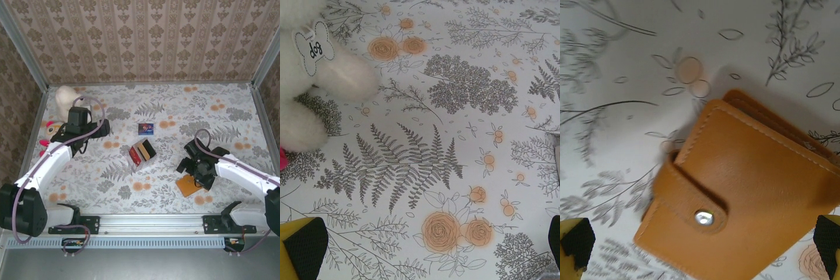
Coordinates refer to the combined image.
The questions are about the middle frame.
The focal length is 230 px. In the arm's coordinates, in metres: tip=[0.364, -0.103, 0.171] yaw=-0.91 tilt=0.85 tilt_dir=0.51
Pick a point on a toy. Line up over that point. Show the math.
Toy: pixel (283, 77)
Going straight down, the gripper lands at: (411, 231)
Error right in the picture: about -0.109 m
Error up in the picture: about 0.112 m
Picture right, in the arm's axes = (cos(yaw), sin(yaw)) = (cos(-0.91), sin(-0.91)) = (0.614, -0.790)
Picture up, in the arm's axes = (-sin(yaw), cos(yaw)) = (0.790, 0.614)
Move = error right * picture right + error up * picture up = -0.109 * (0.614, -0.790) + 0.112 * (0.790, 0.614) = (0.022, 0.155) m
Target = tip + move = (0.364, -0.103) + (0.022, 0.155) = (0.386, 0.052) m
Length of the move = sqrt(0.022^2 + 0.155^2) = 0.157 m
Lined up to begin with (within 0.02 m)? 0.157 >= 0.02, so no
